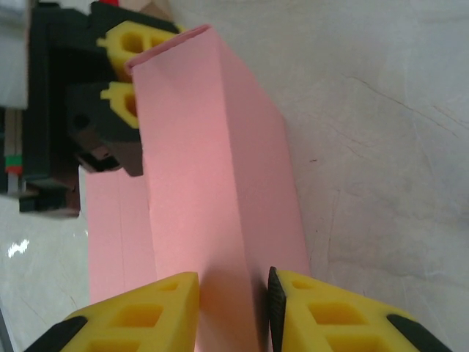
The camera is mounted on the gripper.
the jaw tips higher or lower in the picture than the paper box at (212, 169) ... lower
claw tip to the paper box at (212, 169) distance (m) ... 0.039
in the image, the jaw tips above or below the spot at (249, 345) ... above
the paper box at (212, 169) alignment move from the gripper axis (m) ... left 0.008, up 0.032
